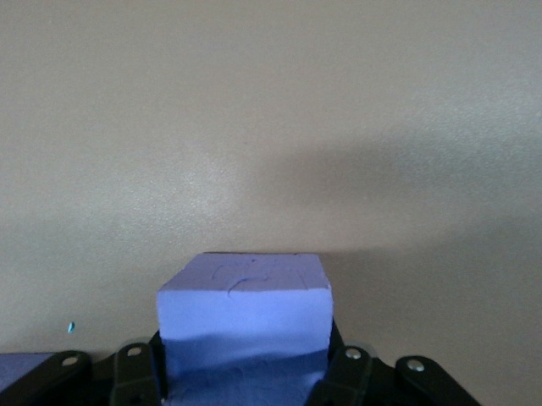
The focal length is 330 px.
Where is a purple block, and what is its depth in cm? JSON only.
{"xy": [246, 319], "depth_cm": 11.1}
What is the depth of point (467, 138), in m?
0.162
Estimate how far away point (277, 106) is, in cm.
16.8
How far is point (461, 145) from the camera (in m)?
0.162
